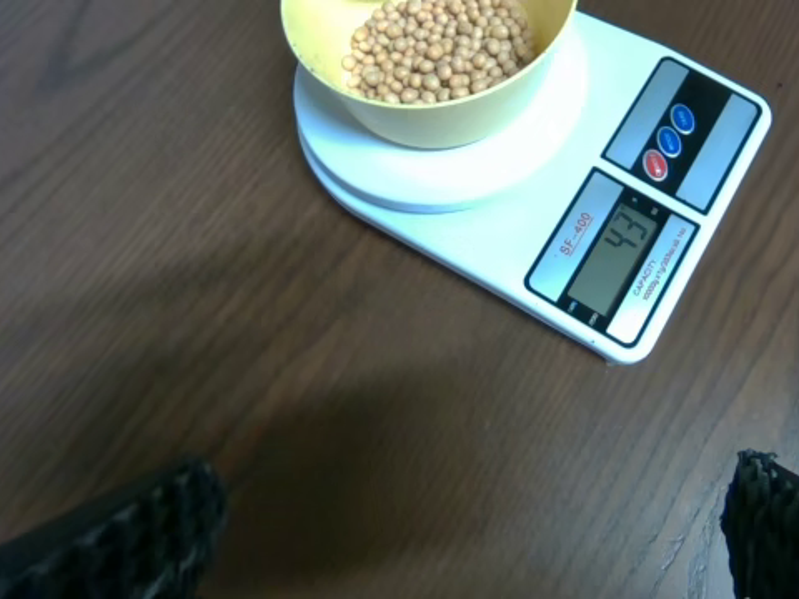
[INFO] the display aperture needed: 2 centimetres
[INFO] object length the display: 5 centimetres
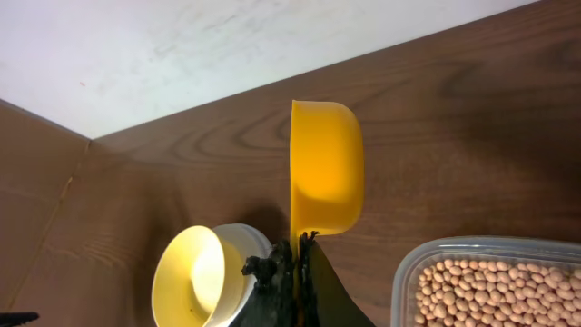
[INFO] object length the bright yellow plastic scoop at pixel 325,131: 5 centimetres
